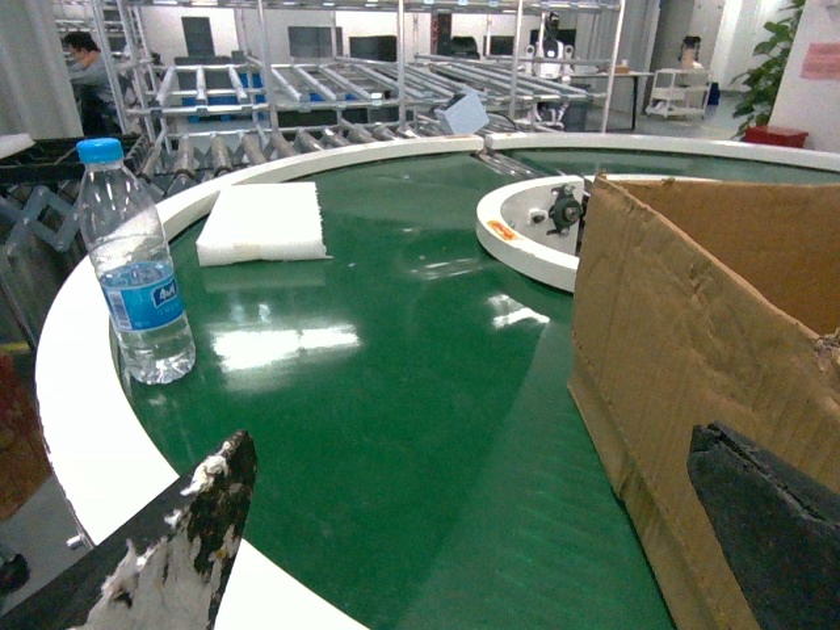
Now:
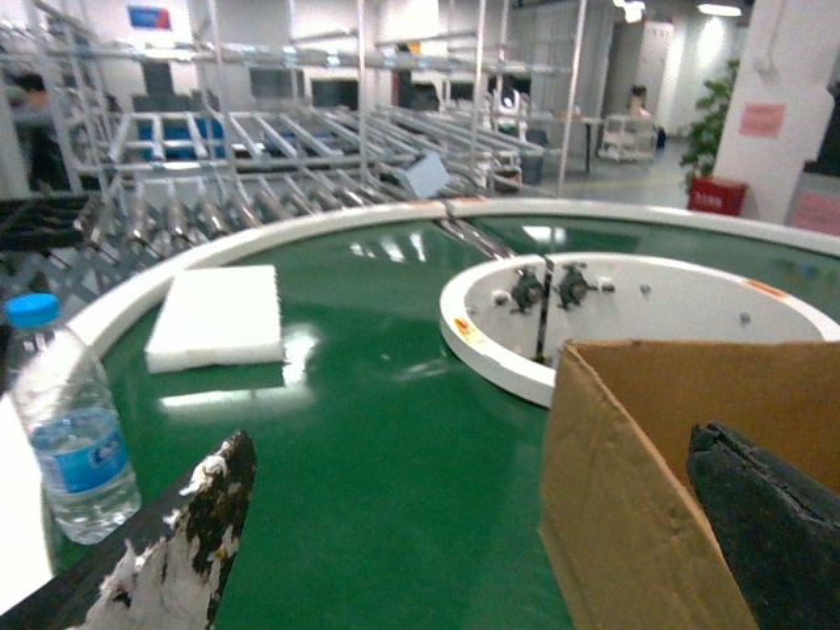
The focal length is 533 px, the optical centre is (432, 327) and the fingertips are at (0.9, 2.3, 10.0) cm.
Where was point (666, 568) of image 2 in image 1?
[685, 329]
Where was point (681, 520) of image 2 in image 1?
[701, 275]
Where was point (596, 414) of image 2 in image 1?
[624, 226]
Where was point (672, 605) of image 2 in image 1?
[689, 361]
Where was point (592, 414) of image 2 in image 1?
[620, 228]
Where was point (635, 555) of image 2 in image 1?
[657, 338]
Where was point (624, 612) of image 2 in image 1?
[644, 398]
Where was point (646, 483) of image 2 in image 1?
[669, 262]
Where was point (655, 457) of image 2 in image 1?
[679, 233]
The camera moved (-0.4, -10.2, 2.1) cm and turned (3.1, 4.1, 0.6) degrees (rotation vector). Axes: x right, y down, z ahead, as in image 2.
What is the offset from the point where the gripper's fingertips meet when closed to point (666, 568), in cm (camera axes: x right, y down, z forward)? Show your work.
In image 1: (685, 329)
Lens distortion: small
With the camera's turn undone = (685, 329) rotated by (-3.1, -4.1, -0.6) degrees = (640, 355)
Parallax in y = 355 - 568 = -213 px
Pixels from centre = 355 - 327 = 28 px
Depth = (focal length × move down - pixels from centre × move ahead) / parallax = (533 × (-10.2) - 28 × 2.1) / (-213) = (-5436.6 - 58.8) / (-213) = -5495.4 / (-213) = 25.8 cm
Right of the camera ≈ 11.4 cm
Down from the camera ≈ 11.8 cm
Offset = (right, down, depth) - fingertips = (11.4, 11.8, 25.8) - (0.9, 2.3, 10.0) = (10.5, 9.5, 15.8) cm
Is that point where the fingertips would close? no
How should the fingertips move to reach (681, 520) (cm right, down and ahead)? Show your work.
In image 1: (701, 275)
Lens distortion: small
With the camera's turn undone = (701, 275) rotated by (-3.1, -4.1, -0.6) degrees = (653, 303)
Parallax in y = 303 - 520 = -217 px
Pixels from centre = 303 - 327 = -24 px
Depth = (focal length × move down - pixels from centre × move ahead) / parallax = (533 × (-10.2) - (-24) × 2.1) / (-217) = (-5436.6 - (-50.4)) / (-217) = -5386.2 / (-217) = 24.8 cm
Right of the camera ≈ 11.7 cm
Down from the camera ≈ 9.1 cm
Offset = (right, down, depth) - fingertips = (11.7, 9.1, 24.8) - (0.9, 2.3, 10.0) = (10.8, 6.8, 14.8) cm
Is that point where the fingertips would close? no
